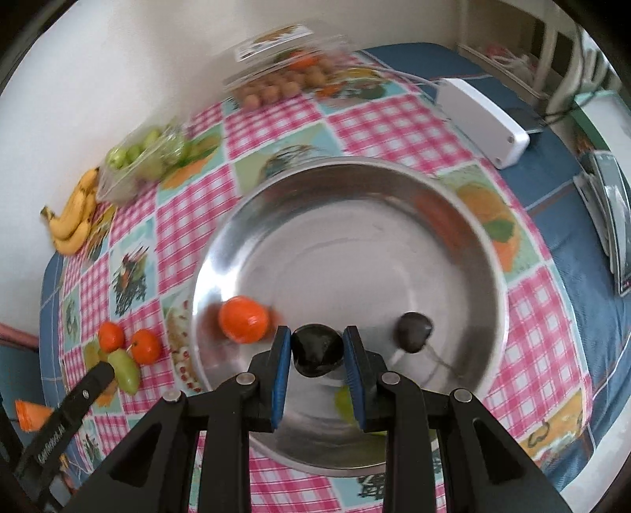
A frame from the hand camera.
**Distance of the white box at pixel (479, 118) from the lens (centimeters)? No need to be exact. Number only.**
16

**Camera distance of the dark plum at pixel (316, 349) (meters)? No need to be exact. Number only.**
0.11

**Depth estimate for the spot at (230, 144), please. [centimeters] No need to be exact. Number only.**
26

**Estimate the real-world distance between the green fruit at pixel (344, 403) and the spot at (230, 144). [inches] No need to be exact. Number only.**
12

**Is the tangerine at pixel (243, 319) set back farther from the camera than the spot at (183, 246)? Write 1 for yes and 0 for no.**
0

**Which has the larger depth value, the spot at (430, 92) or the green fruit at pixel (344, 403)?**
spot at (430, 92)

